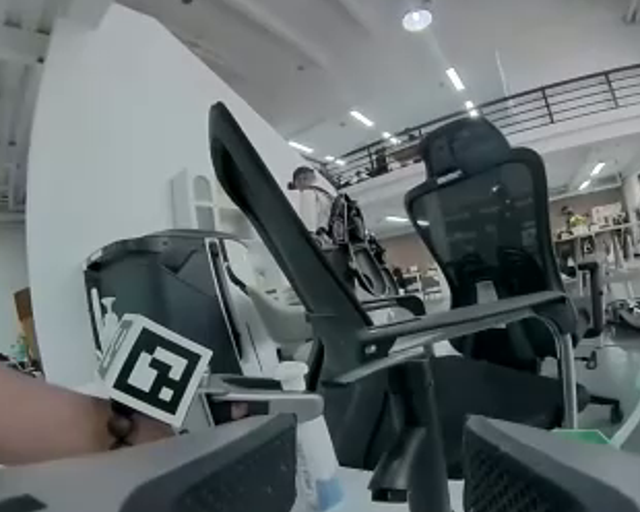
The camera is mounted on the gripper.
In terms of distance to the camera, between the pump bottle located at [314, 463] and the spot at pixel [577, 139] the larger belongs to the spot at pixel [577, 139].
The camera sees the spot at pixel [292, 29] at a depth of 5.52 m.
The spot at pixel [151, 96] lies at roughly 2.58 m from the camera.
